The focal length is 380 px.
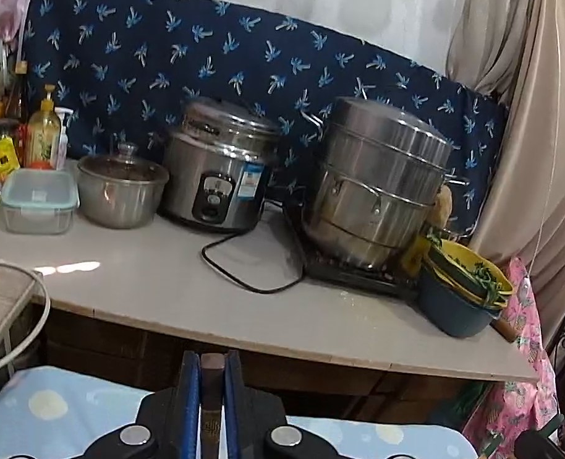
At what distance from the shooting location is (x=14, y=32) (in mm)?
757

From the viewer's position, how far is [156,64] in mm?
893

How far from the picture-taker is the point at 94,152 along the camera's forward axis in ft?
3.287

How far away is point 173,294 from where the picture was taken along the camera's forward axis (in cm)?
56.4

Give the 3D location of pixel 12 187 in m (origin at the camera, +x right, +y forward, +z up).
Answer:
(-0.484, 0.563, 0.088)

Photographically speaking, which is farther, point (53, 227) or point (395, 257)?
point (395, 257)

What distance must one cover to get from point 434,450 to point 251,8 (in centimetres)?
101.7

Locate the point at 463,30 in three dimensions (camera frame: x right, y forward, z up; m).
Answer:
(0.634, 1.048, 0.666)

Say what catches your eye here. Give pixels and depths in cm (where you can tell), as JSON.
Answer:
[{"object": "counter", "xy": [185, 288], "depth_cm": 59.1}, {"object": "dark brown chopstick", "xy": [210, 455]}, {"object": "steel steamer pot", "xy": [380, 183], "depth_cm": 70.8}, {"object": "rice cooker", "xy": [216, 171], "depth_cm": 73.8}]

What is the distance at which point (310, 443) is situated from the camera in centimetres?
7.2

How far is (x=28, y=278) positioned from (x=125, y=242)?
0.240 meters

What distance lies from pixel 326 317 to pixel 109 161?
0.506 metres

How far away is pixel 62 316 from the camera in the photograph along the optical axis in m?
0.574

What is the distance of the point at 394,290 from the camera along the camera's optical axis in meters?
0.809

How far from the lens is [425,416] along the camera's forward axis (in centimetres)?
88.9

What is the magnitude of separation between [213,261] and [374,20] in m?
0.899

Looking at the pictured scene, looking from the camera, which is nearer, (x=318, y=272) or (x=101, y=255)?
(x=101, y=255)

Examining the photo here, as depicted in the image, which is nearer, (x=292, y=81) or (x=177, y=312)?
(x=177, y=312)
